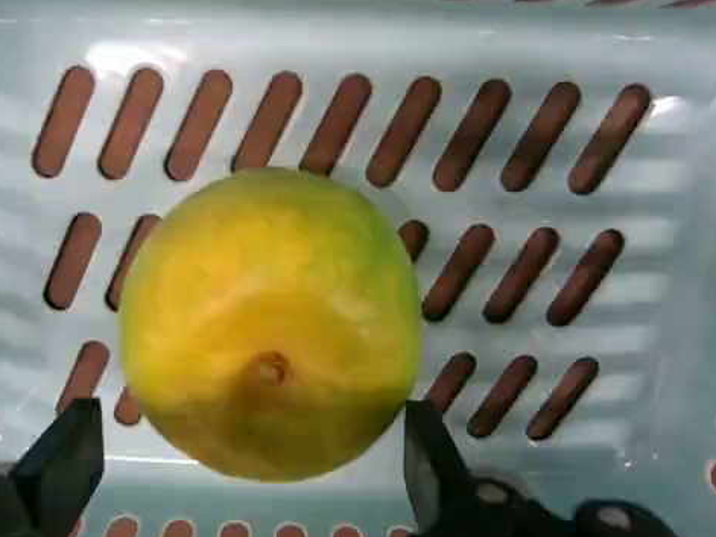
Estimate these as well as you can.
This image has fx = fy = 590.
- What lateral offset do the fingertips have to make up to be aligned with the green apple at (269, 323)?
- Close to 5 mm right.
- In this camera frame, is the green apple at (269, 323) above or below where the gripper is pointing, i.e. should it move up or down?
- Up, in the image.
